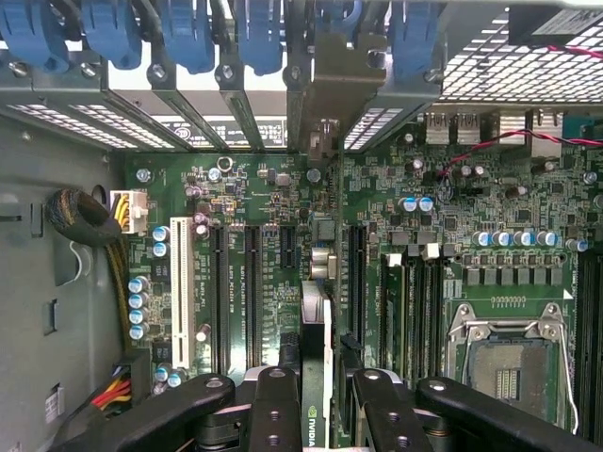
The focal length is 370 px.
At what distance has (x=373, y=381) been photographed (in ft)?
0.334

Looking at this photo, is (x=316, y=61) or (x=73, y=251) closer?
(x=316, y=61)

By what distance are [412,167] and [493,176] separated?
0.169 feet

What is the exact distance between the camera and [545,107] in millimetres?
189

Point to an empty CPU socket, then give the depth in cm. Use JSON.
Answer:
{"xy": [509, 347], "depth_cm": 22.7}

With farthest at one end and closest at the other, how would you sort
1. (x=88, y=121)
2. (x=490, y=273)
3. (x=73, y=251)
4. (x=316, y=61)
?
(x=490, y=273)
(x=73, y=251)
(x=88, y=121)
(x=316, y=61)

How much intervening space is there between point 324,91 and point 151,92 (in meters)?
0.054

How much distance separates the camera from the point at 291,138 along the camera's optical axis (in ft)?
0.623

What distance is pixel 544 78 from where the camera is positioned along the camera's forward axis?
154mm

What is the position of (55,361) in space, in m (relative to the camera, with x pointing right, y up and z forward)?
(-0.110, -0.059, 0.165)

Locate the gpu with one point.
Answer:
(327, 344)

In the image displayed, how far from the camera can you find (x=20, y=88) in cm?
10.9

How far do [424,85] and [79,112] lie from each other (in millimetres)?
118

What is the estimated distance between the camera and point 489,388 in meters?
0.228

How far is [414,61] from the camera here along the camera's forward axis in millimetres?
104

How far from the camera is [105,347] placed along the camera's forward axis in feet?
0.675

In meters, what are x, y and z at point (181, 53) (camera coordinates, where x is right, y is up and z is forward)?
(-0.032, 0.048, 0.100)

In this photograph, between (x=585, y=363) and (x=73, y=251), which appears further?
(x=585, y=363)

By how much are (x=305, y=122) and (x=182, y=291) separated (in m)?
0.124
